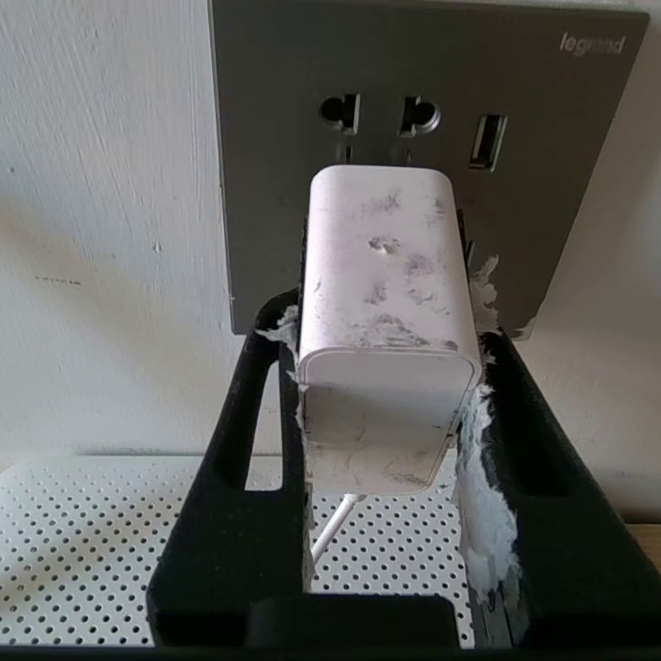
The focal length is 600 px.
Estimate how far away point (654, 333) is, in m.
0.18
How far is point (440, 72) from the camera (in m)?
0.12
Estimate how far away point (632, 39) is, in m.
0.12
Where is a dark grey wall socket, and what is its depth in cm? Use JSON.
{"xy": [285, 139], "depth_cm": 13.4}
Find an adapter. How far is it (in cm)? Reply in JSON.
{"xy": [386, 294], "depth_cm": 9.9}
